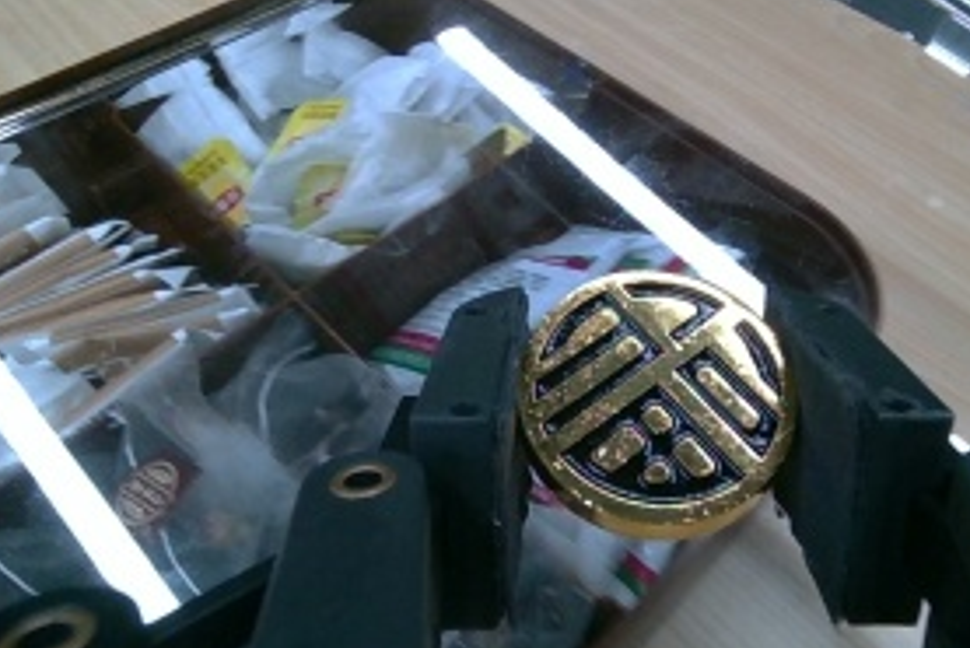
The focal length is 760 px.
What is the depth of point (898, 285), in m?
0.29
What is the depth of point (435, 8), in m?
0.30
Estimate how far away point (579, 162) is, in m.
0.26
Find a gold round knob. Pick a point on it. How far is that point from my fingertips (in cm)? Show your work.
Where the fingertips would meet: at (640, 338), depth ~ 11.2 cm
Gold round knob: at (656, 387), depth ~ 9.1 cm
Ahead = object depth - fingertip depth = 9.1 - 11.2 = -2.1 cm
Right of the fingertips ~ 0.0 cm
Down from the fingertips ~ 0.5 cm
Distance = sqrt(ahead**2 + right**2 + down**2) = sqrt((-2.1)**2 + 0.0**2 + 0.5**2) = 2.2 cm
